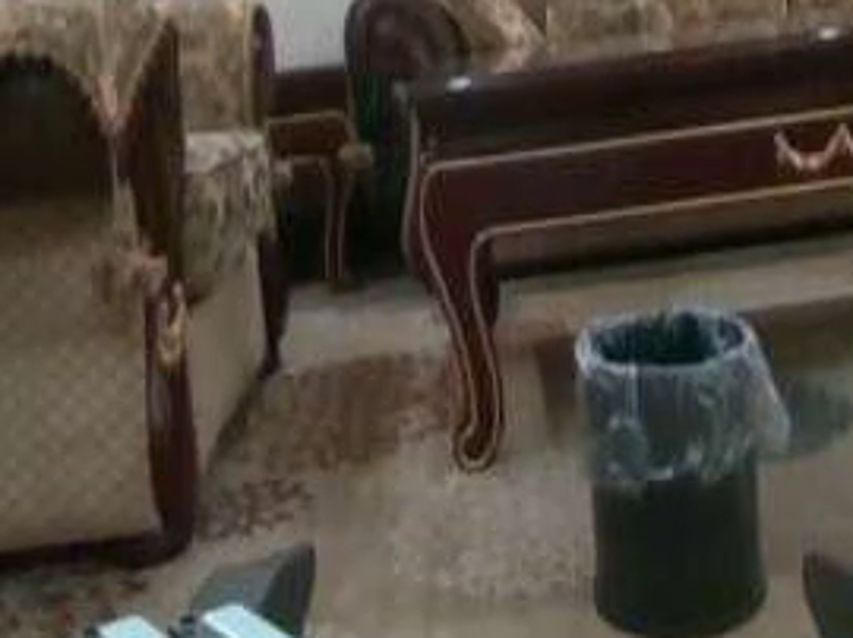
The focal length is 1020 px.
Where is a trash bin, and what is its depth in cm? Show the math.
Position in the image: (680, 402)
Edges: (592, 481), (756, 468)
Size in the image = √((756 - 592)² + (481 - 468)²) = 165 px
Physical size ≈ 19.7 cm
Depth = focal length × physical size / size in the image = 1020 × 19.7 / 165 = 121.8 cm
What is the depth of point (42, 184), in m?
1.384
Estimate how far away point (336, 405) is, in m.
2.106
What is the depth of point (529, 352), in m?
2.292
